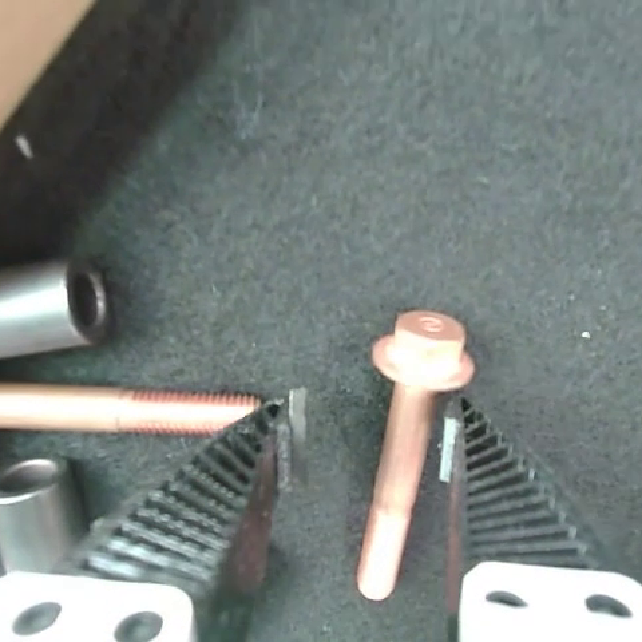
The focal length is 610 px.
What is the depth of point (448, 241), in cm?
12.5
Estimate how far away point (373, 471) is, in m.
0.15
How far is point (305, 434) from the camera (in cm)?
14.4
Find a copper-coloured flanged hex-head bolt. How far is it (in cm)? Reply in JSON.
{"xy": [423, 357], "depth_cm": 12.2}
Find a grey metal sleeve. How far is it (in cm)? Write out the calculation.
Location: (48, 306)
Edge pixels: (11, 269), (24, 354)
Size in the image = √((24 - 11)² + (354 - 269)²) = 86 px
Actual size ≈ 1.7 cm
Distance = focal length × actual size / size in the image = 610 × 1.7 / 86 = 12.1 cm
